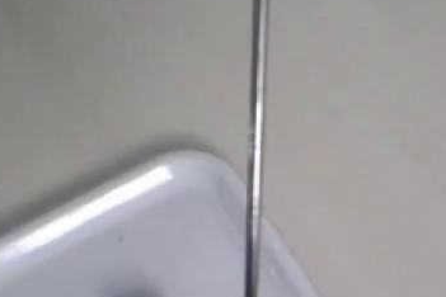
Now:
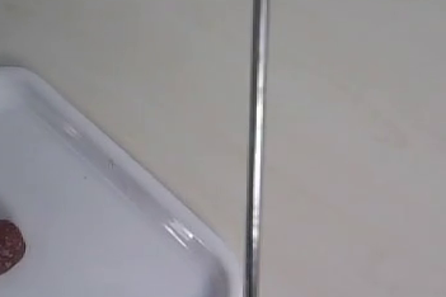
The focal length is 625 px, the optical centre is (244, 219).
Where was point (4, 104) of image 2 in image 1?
[187, 186]
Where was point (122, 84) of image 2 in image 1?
[317, 202]
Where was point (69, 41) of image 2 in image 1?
[269, 140]
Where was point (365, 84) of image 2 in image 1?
out of view
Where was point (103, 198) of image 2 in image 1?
out of view
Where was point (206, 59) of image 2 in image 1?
[415, 202]
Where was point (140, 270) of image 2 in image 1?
out of view
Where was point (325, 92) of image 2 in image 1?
out of view
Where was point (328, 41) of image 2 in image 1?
out of view
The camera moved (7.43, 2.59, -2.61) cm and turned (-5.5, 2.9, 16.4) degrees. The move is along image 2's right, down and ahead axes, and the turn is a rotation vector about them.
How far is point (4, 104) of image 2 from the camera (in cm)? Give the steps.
Same point in image 1: (187, 186)
Lens distortion: small
Without the rotation = (187, 186) rotated by (5.5, -2.9, -16.4) degrees = (139, 148)
Shift in x = 139 - 4 = 135 px
Pixels from centre = 139 - 244 = -105 px
Depth = (focal length · move right - pixels from centre · move ahead) / shift = (625 · 7.43 - (-105) · (-2.61)) / 135 = (4643.75 - 274.05) / 135 = 4369.7 / 135 = 32.4 cm
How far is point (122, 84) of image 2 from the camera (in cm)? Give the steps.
Same point in image 1: (317, 202)
Lens distortion: small
Without the rotation = (317, 202) rotated by (5.5, -2.9, -16.4) degrees = (270, 127)
Shift in x = 270 - 122 = 148 px
Pixels from centre = 270 - 244 = 26 px
Depth = (focal length · move right - pixels from centre · move ahead) / shift = (625 · 7.43 - 26 · (-2.61)) / 148 = (4643.75 - (-67.86)) / 148 = 4711.61 / 148 = 31.8 cm
